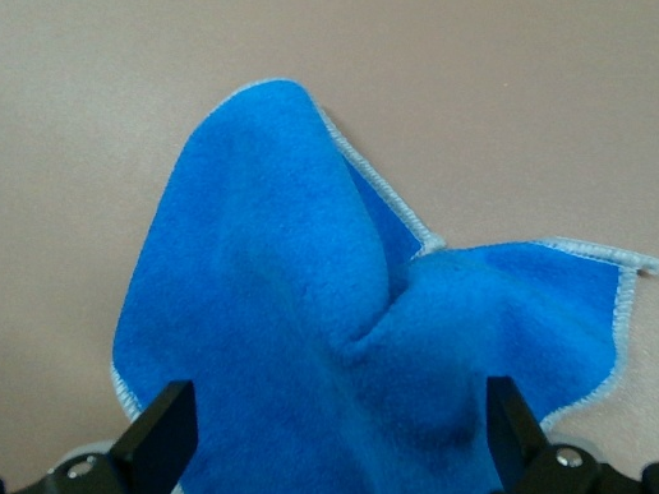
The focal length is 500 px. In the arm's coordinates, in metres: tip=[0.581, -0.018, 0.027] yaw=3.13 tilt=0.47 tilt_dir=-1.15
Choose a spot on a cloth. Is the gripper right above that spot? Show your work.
Cloth: at (348, 344)
Going straight down, the gripper lands at: (343, 384)
Gap right in the image ≈ 0.009 m
Gap up in the image ≈ 0.012 m
Image right, in the arm's axes = (cos(yaw), sin(yaw)) = (cos(3.13), sin(3.13)) = (-1.000, 0.012)
Image up, in the arm's axes = (-sin(yaw), cos(yaw)) = (-0.012, -1.000)
Move = gap right · image right + gap up · image up = 0.009 · (-1.000, 0.012) + 0.012 · (-0.012, -1.000) = (-0.009, -0.012) m
Target = tip + move = (0.581, -0.018) + (-0.009, -0.012) = (0.572, -0.030) m
Distance to move = √((-0.009)² + (-0.012)²) = 0.015 m
Lined up (within 0.02 m)? 0.015 < 0.02, so yes
